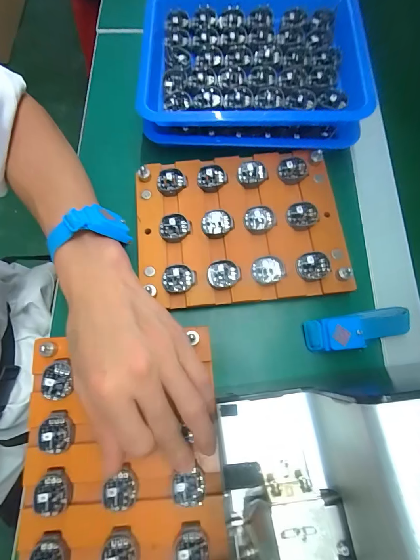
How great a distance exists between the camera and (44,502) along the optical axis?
0.205 m

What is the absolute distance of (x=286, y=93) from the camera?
0.285 metres

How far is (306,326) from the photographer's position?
0.844 ft

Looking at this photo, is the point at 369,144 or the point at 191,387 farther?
the point at 369,144

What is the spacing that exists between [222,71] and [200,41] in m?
0.048

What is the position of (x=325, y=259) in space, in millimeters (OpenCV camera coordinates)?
(100, -18, 261)

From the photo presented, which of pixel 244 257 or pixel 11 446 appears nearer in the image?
pixel 244 257

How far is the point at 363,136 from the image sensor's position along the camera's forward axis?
287 millimetres

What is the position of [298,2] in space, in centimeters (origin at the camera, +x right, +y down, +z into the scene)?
(8.9, -28.3, 30.3)

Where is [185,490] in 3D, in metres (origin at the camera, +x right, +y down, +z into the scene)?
(-0.018, 0.151, 0.211)

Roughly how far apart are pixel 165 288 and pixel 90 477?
154mm

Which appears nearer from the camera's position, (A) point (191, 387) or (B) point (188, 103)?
(A) point (191, 387)

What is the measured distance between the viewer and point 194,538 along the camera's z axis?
20.3 cm

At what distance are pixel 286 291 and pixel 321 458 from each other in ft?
0.420

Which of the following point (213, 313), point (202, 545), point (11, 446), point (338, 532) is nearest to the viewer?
point (338, 532)

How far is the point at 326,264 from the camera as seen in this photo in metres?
0.262

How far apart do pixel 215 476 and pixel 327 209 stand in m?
0.245

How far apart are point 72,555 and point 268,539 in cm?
14.8

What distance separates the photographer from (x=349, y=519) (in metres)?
0.160

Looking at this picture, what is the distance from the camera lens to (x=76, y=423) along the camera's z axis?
22.6 centimetres

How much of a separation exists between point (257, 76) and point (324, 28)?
9.5cm

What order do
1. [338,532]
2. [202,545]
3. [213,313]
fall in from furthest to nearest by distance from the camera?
[213,313] → [202,545] → [338,532]

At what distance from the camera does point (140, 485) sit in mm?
214
